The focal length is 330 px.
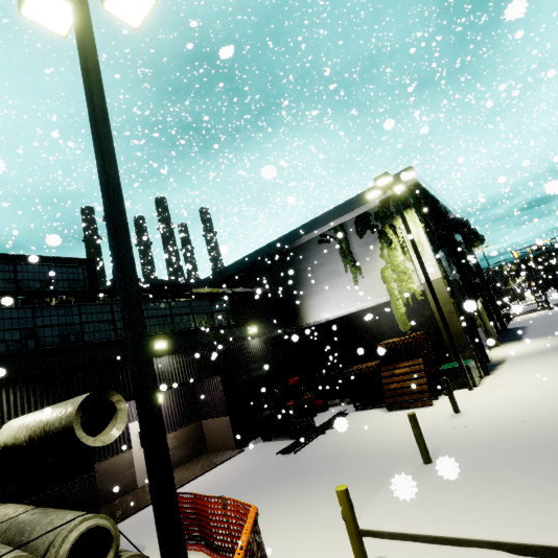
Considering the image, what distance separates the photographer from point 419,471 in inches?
313

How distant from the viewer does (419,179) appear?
17824 millimetres

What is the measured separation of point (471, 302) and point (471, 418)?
7.44m

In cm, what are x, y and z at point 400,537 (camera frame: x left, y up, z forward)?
(-210, -448, 591)

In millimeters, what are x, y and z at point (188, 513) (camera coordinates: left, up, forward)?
(2035, -5253, 7550)

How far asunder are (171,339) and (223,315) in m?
3.61

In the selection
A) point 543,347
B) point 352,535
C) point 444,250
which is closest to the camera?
point 352,535

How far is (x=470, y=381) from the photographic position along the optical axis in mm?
14065

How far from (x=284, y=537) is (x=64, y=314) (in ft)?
32.9

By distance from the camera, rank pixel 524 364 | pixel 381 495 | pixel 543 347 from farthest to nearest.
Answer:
pixel 543 347 > pixel 524 364 > pixel 381 495

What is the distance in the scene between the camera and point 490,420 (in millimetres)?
9987

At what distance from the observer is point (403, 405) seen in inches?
567

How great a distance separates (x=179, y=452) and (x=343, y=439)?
7.68 metres

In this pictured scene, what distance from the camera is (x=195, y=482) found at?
12.5 meters

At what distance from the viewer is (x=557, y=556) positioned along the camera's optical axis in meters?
4.67

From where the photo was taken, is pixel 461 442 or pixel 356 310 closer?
pixel 461 442

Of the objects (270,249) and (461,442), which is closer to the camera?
(461,442)

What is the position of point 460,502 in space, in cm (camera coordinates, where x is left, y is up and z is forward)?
(-334, -411, 630)

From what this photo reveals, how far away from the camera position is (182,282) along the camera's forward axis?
4160 cm

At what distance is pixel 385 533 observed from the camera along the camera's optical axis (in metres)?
6.07

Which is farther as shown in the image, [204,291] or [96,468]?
[204,291]

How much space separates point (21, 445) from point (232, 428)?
29.5 feet

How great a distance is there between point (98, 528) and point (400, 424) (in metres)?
10.1
